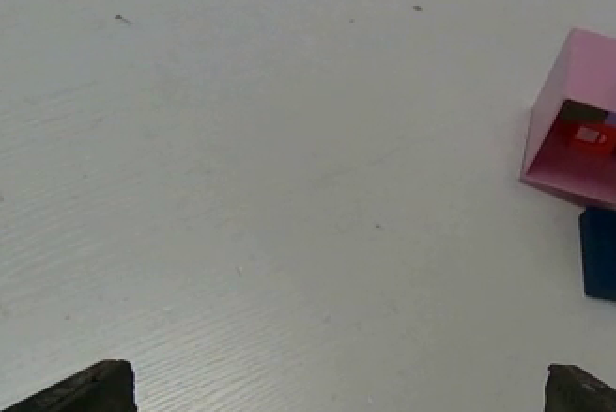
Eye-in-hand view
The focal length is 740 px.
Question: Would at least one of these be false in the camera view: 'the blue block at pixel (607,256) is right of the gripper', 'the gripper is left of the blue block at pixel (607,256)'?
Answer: no

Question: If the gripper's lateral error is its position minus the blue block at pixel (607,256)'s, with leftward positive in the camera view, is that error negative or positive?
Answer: positive

